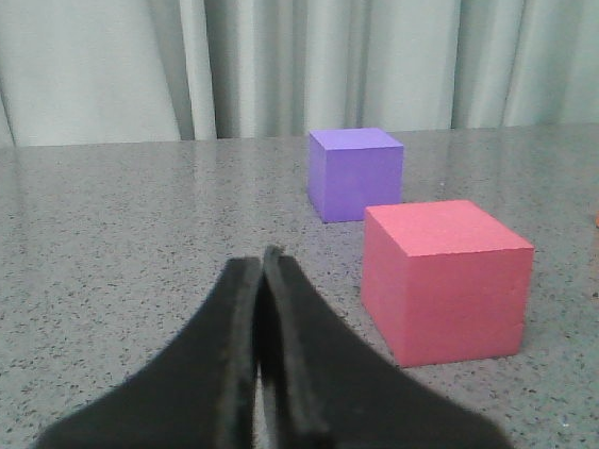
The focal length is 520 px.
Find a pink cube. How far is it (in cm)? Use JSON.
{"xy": [446, 272], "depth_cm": 23.5}
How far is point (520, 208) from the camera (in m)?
0.429
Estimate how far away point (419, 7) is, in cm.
63.8
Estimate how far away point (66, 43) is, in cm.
60.5
